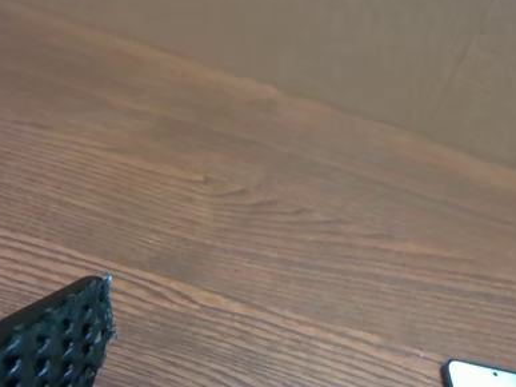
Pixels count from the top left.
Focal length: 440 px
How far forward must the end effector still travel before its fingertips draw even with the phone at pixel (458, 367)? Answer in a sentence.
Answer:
To be level with the phone at pixel (458, 367), the gripper must still advance 128 millimetres.
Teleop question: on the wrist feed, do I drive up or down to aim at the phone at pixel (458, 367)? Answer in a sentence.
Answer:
To face the phone at pixel (458, 367) head-on, the arm should shift in its camera frame down.
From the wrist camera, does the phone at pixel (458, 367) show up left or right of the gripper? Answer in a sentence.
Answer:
Relative to my fingers, the phone at pixel (458, 367) is on my right.
